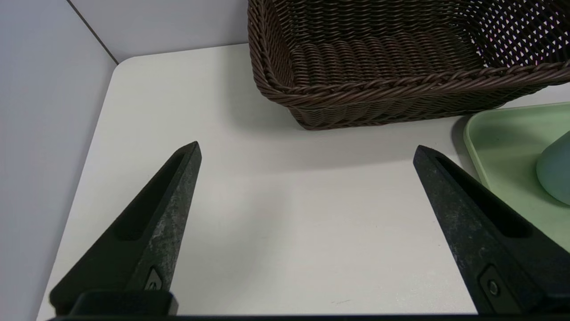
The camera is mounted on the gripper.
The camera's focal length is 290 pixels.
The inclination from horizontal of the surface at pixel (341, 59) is 2 degrees.
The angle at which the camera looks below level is 62 degrees.
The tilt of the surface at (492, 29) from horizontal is 72 degrees.
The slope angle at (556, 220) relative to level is 1 degree.
